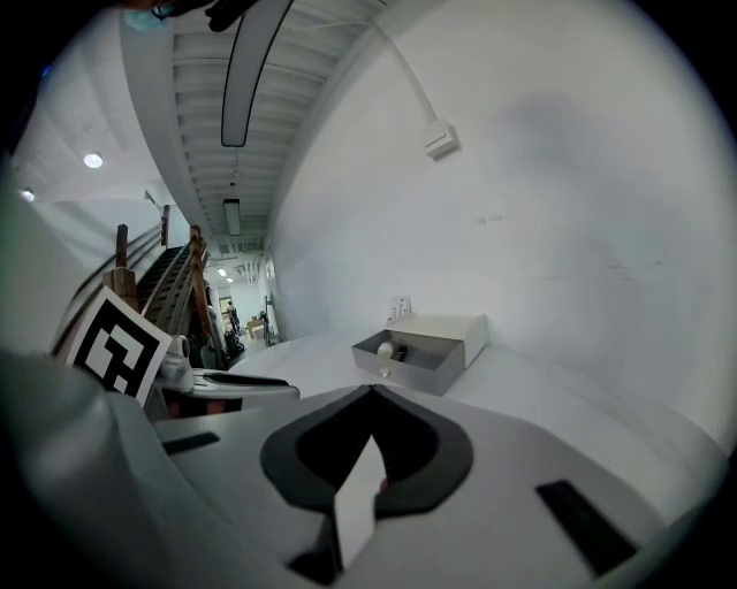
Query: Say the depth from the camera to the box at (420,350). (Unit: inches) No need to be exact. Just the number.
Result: 17
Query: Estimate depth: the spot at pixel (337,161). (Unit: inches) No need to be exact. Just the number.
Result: 31
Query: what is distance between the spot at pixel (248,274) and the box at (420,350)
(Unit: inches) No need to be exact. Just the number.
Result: 175
